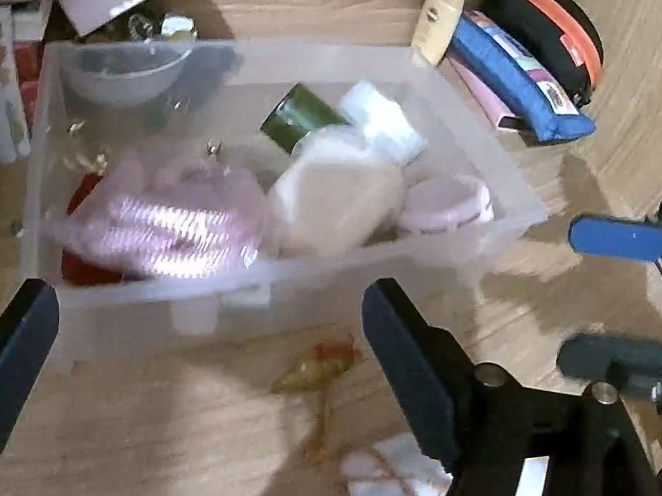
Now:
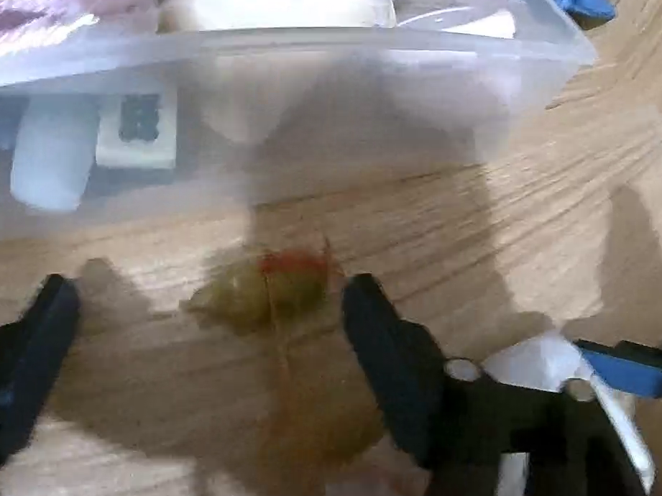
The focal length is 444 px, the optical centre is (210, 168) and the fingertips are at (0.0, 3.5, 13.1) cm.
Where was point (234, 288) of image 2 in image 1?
[302, 371]
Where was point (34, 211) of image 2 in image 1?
[183, 336]
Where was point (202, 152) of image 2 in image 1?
[284, 296]
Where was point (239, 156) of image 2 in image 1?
[306, 296]
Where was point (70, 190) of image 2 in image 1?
[208, 324]
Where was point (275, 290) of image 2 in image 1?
[324, 369]
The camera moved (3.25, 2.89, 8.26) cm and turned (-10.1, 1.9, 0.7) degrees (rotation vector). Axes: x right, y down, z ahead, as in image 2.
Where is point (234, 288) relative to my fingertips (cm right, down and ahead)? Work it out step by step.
Match in image 1: (302, 371)
Lens distortion: too large to triangulate
Estimated depth ≈ 12.0 cm
Right of the camera = (x − centre x) × depth ÷ focal length = (234 − 210) × 12.0 ÷ 444 = 0.6 cm
Down from the camera = (y − centre y) × depth ÷ focal length = (288 − 168) × 12.0 ÷ 444 = 3.2 cm
Offset = (right, down, depth) − fingertips = (0.6, 3.2, 12.0) − (0.0, 3.5, 13.1) = (0.6, -0.3, -1.1) cm
Between the fingers? yes
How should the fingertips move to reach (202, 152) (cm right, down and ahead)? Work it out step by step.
Match in image 1: (284, 296)
Lens distortion: too large to triangulate
Estimated depth ≈ 11.1 cm
Right of the camera = (x − centre x) × depth ÷ focal length = (202 − 210) × 11.1 ÷ 444 = -0.2 cm
Down from the camera = (y − centre y) × depth ÷ focal length = (152 − 168) × 11.1 ÷ 444 = -0.4 cm
Offset = (right, down, depth) − fingertips = (-0.2, -0.4, 11.1) − (0.0, 3.5, 13.1) = (-0.2, -3.9, -2.0) cm
Between the fingers? no
